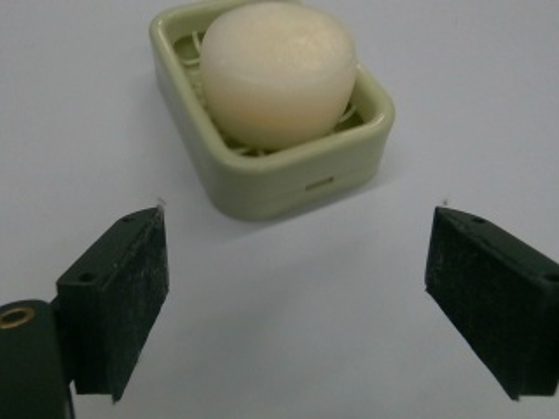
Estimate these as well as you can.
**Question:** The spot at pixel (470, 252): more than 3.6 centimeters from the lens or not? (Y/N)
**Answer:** Y.

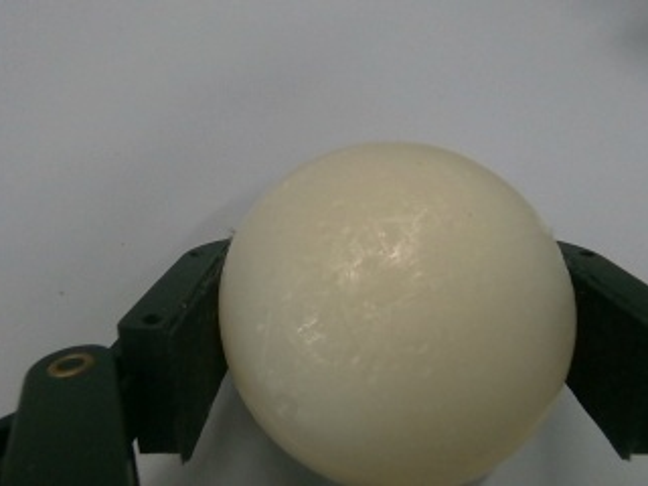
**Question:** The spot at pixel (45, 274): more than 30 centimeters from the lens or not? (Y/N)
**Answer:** N.

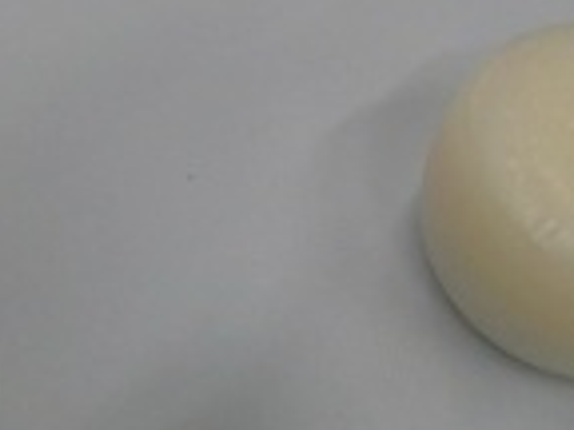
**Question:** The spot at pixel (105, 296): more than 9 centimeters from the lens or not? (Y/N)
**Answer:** Y.

